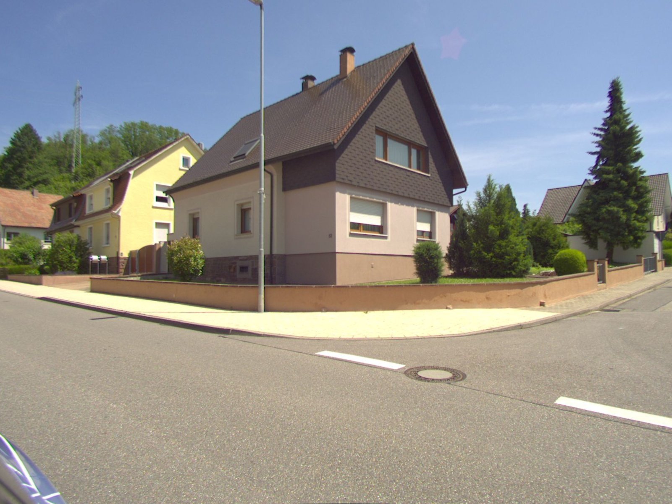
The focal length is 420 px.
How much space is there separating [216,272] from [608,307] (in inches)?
600

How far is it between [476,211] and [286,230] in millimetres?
7663

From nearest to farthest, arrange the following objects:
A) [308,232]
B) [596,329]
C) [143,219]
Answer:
[596,329] → [308,232] → [143,219]

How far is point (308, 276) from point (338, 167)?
13.0ft

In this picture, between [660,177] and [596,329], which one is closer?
[596,329]

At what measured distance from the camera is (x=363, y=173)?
1536 cm

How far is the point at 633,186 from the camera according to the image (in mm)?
28049

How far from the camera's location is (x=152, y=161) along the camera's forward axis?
29.2m

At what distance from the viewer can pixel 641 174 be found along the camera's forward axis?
92.8 ft

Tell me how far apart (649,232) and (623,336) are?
2631 centimetres

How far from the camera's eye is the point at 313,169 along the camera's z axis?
1519 centimetres

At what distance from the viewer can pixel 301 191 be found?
51.7 ft

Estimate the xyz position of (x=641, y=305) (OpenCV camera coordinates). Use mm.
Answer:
(9502, 1614, 12742)

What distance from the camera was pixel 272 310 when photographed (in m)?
11.0

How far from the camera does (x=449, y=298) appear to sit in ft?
35.2

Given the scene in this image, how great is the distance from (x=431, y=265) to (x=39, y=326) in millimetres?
10599

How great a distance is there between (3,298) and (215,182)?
10.6 m

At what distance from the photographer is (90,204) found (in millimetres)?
32597

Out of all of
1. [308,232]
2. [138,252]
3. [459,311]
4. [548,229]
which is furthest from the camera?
[138,252]

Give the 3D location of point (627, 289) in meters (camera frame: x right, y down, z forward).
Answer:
(12.25, 1.51, 17.22)

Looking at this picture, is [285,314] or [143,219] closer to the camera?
[285,314]

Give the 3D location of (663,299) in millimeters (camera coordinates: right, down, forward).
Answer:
(11393, 1605, 14212)

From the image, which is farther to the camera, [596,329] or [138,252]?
[138,252]
